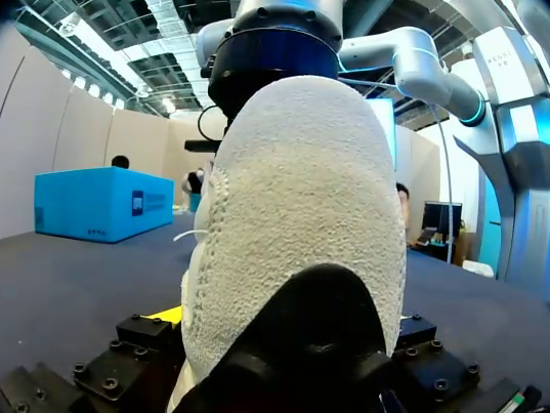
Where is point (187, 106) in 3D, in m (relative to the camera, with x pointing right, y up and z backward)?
(-2.413, 2.839, -5.254)

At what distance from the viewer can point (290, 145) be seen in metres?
0.071

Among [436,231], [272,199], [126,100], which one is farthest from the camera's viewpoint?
[126,100]

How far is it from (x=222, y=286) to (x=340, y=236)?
0.039m

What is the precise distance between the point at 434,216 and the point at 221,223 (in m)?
2.712

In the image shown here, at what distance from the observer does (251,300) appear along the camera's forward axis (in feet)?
0.191

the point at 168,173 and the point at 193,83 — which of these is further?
the point at 193,83

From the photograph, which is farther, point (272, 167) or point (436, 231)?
point (436, 231)

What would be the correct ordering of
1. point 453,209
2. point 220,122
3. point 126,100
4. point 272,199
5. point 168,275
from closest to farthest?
point 272,199
point 168,275
point 453,209
point 220,122
point 126,100

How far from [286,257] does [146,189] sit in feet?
1.673

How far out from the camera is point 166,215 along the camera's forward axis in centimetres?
60.9

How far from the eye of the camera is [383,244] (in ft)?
0.210

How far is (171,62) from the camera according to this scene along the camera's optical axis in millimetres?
3975

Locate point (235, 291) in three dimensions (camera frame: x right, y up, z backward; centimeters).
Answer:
(-1.2, -2.5, -6.0)

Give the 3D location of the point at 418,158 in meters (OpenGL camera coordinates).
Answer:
(1.769, 0.634, -2.224)

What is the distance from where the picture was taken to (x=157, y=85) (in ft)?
15.269

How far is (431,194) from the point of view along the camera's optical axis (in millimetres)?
2373

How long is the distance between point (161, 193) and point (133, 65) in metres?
5.602

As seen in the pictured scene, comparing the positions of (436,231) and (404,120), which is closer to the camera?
(436,231)

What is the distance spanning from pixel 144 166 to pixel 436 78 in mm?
2722

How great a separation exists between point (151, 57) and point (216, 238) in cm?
588.6

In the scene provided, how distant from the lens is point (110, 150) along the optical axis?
74.51 inches

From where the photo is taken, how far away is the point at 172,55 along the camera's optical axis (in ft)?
12.354
